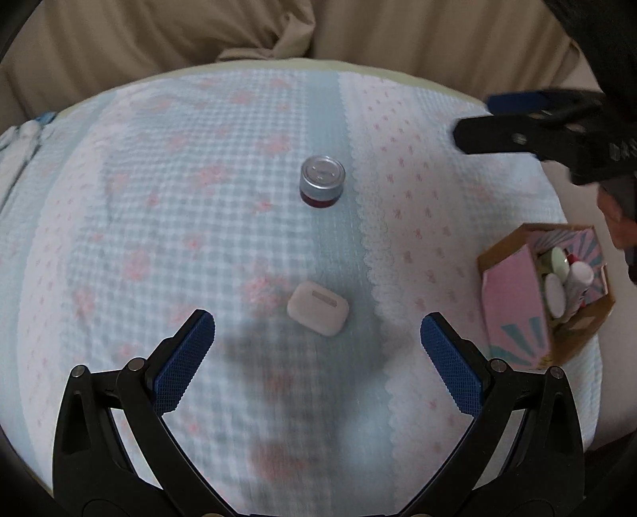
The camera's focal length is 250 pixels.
(1) I'd like to know which is nearer the camera: the spot at (411, 286) or the spot at (323, 369).
Solution: The spot at (323, 369)
(2) How far from the camera would you say the spot at (410, 430) is, in mm?
Solution: Roughly 195 millimeters
(3) which of the spot at (260, 159) and the spot at (114, 251) does the camera see from farther away
Solution: The spot at (260, 159)
(4) Is the camera more than 490 millimeters away from the spot at (146, 289)?
Solution: No
(5) Give the depth of the spot at (266, 277) relative to the camera. Answer in mm.
Solution: Roughly 253 millimeters
